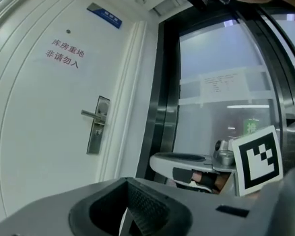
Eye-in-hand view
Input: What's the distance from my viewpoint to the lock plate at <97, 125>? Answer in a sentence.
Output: The z-distance from the camera to the lock plate at <97, 125> is 0.501 metres.
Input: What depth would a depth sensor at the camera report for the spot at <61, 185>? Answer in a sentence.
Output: The range from the camera to the spot at <61, 185> is 0.316 metres.
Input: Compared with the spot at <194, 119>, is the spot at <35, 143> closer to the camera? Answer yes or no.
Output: Yes.
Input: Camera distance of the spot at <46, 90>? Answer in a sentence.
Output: From where the picture was taken, the spot at <46, 90> is about 0.318 metres away.
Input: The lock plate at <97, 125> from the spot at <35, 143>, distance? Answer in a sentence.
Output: The actual distance between the lock plate at <97, 125> and the spot at <35, 143> is close to 0.323 metres.
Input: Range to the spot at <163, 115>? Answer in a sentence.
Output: The spot at <163, 115> sits 0.820 metres from the camera.
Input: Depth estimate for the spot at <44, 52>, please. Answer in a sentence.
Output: The spot at <44, 52> sits 0.301 metres from the camera.
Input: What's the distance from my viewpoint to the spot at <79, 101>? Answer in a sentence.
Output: The depth of the spot at <79, 101> is 0.442 metres.
